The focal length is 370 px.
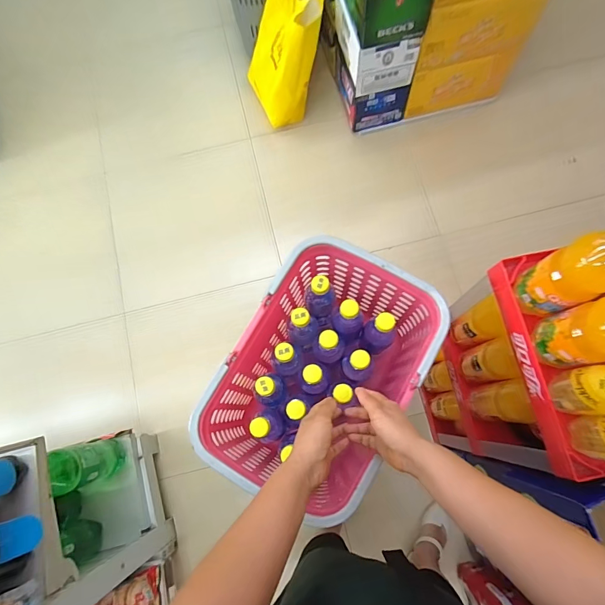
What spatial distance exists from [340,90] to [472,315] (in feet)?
3.728

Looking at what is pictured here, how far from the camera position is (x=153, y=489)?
1115 mm

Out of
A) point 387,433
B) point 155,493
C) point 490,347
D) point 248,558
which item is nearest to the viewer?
point 248,558

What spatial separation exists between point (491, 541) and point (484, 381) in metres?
0.531

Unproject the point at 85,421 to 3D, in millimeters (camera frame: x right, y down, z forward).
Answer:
(-818, 457, 1396)

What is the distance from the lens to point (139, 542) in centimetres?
99.5

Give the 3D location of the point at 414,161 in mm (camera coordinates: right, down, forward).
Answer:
(491, -606, 1667)

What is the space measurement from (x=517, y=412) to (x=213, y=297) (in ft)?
3.617

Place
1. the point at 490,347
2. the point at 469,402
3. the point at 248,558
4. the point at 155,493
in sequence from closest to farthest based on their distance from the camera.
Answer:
the point at 248,558
the point at 490,347
the point at 469,402
the point at 155,493

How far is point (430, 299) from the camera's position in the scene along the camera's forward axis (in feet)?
1.997

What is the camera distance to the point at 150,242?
1459 mm

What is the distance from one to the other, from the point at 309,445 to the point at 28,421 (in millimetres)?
1428

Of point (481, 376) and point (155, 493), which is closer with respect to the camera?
point (481, 376)

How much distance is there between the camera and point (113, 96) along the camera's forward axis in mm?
1731

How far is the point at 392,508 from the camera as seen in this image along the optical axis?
1.123 meters

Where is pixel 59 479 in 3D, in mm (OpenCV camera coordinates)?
(-580, 427, 874)

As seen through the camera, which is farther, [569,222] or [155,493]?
[569,222]

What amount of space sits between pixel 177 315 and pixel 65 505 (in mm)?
681

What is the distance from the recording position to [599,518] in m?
0.733

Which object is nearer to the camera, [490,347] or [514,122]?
[490,347]

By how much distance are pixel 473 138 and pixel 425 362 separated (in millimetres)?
1456

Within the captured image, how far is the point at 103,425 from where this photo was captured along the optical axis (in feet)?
4.550

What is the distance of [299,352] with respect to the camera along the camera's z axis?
713 mm
